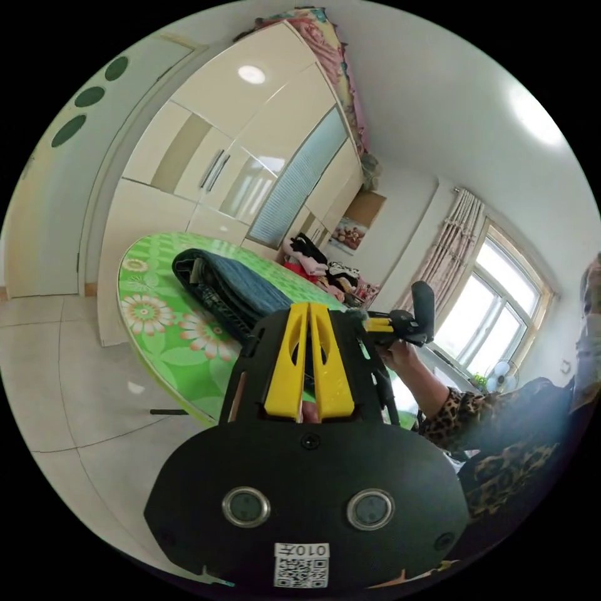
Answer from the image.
### farther from camera: the spot at [436, 185] or the spot at [173, 350]?
The spot at [436, 185]

### farther from camera: the spot at [355, 252] or the spot at [186, 256]?
The spot at [355, 252]

### farther from camera: the spot at [212, 412] or the spot at [410, 169]?
The spot at [410, 169]

### distance camera the spot at [217, 404]
Roughly 178mm

### Find the real distance, not the image one, between the spot at [186, 256] and the spot at [217, 404].
Roughly 318mm

### distance from the spot at [436, 185] to the spot at [173, 350]?
Roughly 3906mm

